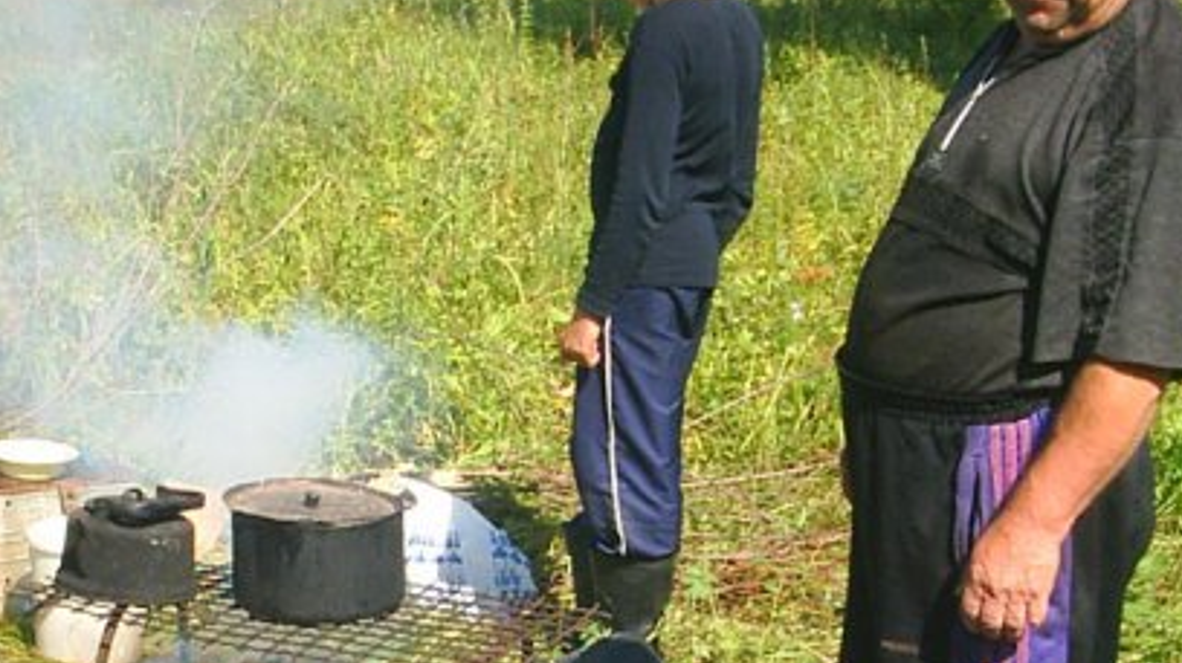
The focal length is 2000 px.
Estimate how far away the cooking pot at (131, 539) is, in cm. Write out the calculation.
Edge pixels: (59, 563), (197, 563)
True span ≈ 28.6 cm
Span in pixels = 197 - 59 = 138 px
Depth = focal length × true span / span in pixels = 2000 × 28.6 / 138 = 414.5 cm
